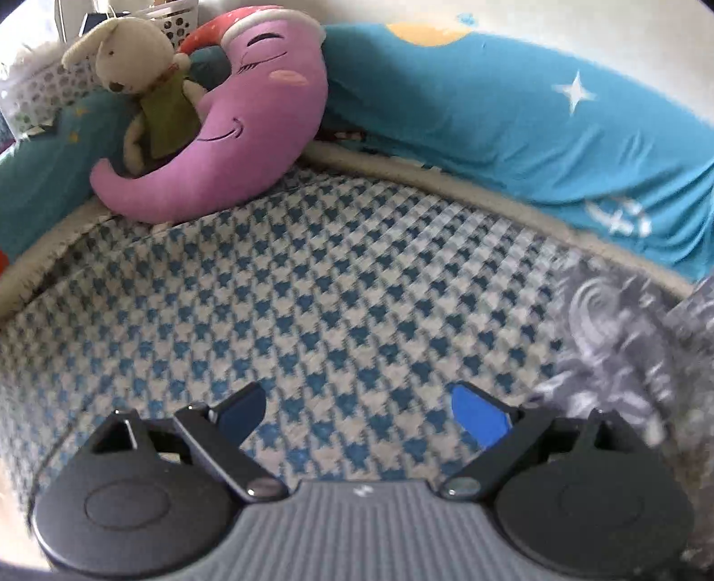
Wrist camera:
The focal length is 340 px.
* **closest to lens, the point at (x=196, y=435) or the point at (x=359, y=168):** the point at (x=196, y=435)
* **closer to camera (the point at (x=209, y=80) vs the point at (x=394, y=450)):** the point at (x=394, y=450)
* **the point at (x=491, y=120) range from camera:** 11.6 inches
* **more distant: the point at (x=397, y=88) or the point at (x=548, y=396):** the point at (x=397, y=88)
